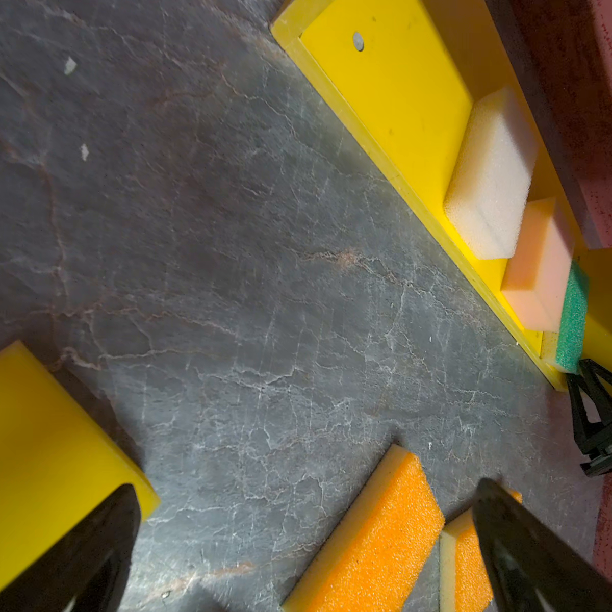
Prompt: If the photo were rotated 180 degrees, which side of the orange sponge at [362, 572] would the green sponge at [560, 345] be on, right or left?
Response: Left.

Prompt: If a strip of tape covers one side edge of the picture far enough to hide the green sponge at [560, 345] but not the orange sponge at [362, 572], which edge is it on: right or left?
Response: Right.

Prompt: For which would a laser rangefinder at the camera measure a longer light flight time: the orange sponge at [362, 572] or the green sponge at [560, 345]?
Response: The green sponge.

Prompt: If the orange sponge at [362, 572] and the green sponge at [560, 345] were lined up directly in front of the lens without changing how far each is from it, which would be at least partly hidden, the green sponge at [560, 345] or the orange sponge at [362, 572]?
Response: The green sponge.

